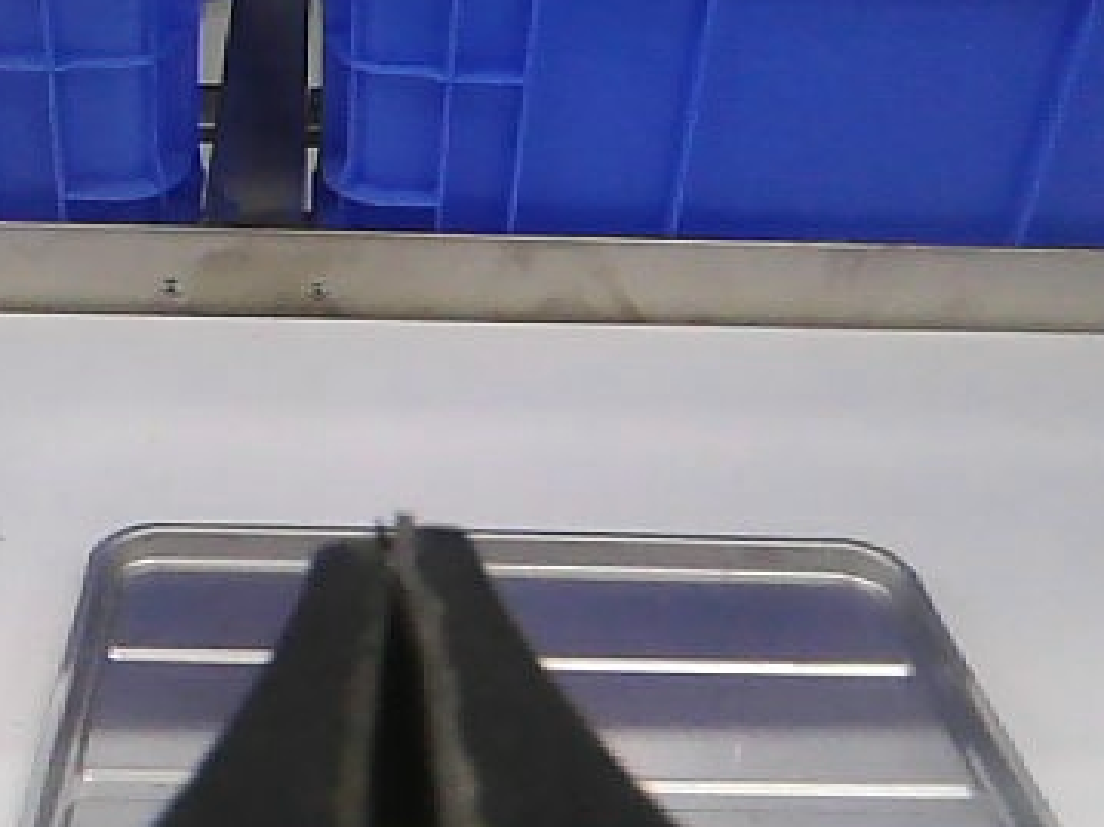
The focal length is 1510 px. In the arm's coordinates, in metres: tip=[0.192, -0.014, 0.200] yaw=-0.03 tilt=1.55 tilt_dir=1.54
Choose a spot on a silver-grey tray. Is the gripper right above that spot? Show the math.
Silver-grey tray: at (782, 687)
Where the gripper would land: below the picture
Offset right in the picture ≈ 0.106 m
Offset up in the picture ≈ 0.236 m
Picture right, in the arm's axes = (cos(yaw), sin(yaw)) = (cos(-0.03), sin(-0.03)) = (1.000, -0.030)
Picture up, in the arm's axes = (-sin(yaw), cos(yaw)) = (0.030, 1.000)
Move = offset right · picture right + offset up · picture up = 0.106 · (1.000, -0.030) + 0.236 · (0.030, 1.000) = (0.113, 0.233) m
Goal = tip + move = (0.192, -0.014) + (0.113, 0.233) = (0.305, 0.219) m
Length of the move = √(0.113² + 0.233²) = 0.259 m
Lined up (within 0.02 m)? 0.259 ≥ 0.02, so no
